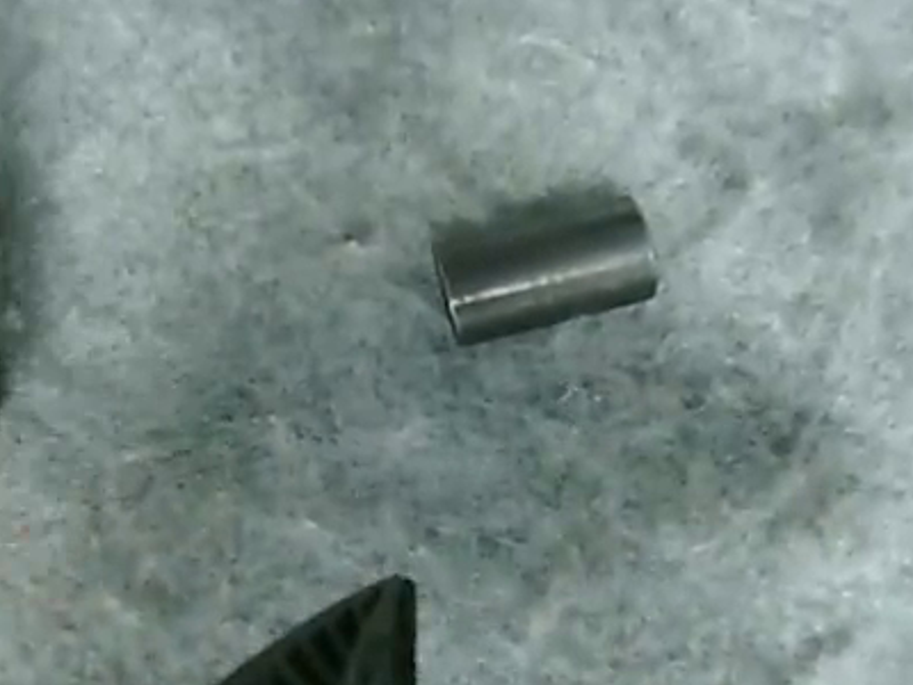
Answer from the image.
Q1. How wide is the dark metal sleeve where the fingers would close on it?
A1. 34 millimetres

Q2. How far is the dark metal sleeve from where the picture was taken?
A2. 162 millimetres

